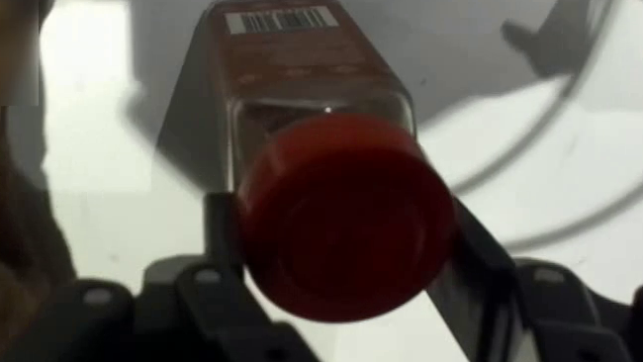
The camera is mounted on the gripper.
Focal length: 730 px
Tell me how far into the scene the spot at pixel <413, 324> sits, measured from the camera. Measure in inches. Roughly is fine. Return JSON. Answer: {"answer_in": 12}
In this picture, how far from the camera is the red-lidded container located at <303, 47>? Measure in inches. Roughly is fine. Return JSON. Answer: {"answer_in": 7}
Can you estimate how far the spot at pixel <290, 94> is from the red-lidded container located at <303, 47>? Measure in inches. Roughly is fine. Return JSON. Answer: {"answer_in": 1}
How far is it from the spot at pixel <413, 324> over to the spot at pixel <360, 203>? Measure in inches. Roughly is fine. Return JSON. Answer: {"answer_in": 7}
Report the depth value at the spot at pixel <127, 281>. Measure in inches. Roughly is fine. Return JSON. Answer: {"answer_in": 10}
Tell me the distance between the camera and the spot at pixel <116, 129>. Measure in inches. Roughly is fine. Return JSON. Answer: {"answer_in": 9}
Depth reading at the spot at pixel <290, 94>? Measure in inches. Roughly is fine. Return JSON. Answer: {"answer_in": 6}
